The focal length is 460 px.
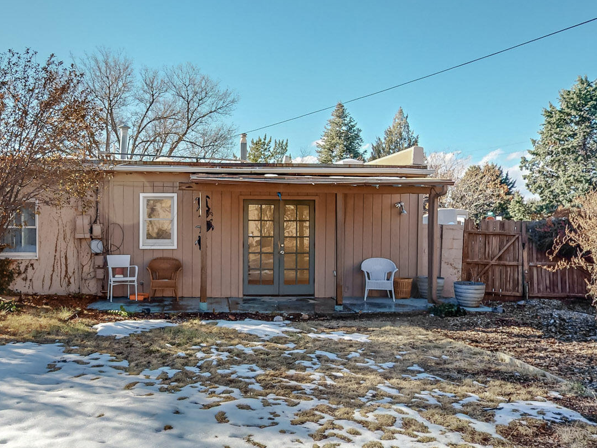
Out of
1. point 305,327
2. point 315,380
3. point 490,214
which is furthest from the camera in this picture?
point 490,214

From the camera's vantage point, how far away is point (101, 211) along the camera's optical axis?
8263mm

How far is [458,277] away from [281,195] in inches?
170

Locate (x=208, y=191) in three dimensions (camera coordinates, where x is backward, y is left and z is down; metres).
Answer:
(-8.57, 1.76, -0.62)

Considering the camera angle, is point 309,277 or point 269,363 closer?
point 269,363

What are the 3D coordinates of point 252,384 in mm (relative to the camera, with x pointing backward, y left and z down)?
(-4125, 452, 1445)

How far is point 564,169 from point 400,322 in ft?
61.7

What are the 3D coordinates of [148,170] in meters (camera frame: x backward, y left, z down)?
(-8.28, 2.87, -1.02)

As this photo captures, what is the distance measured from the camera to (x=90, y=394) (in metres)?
3.48

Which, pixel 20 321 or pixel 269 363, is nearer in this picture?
pixel 269 363

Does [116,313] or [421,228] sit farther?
[421,228]

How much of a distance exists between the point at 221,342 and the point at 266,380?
57.4 inches

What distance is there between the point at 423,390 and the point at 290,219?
5.28 metres

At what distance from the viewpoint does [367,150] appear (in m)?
31.7

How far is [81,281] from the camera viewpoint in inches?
326

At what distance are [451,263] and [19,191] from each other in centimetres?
859

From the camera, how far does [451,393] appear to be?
434cm

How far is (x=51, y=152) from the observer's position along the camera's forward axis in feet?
21.8

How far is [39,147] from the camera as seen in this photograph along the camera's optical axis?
647 cm

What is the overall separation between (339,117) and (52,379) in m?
27.6

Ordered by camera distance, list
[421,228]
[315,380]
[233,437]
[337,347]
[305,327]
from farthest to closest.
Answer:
[421,228] → [305,327] → [337,347] → [315,380] → [233,437]

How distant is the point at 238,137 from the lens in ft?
80.9

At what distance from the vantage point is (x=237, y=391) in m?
3.91
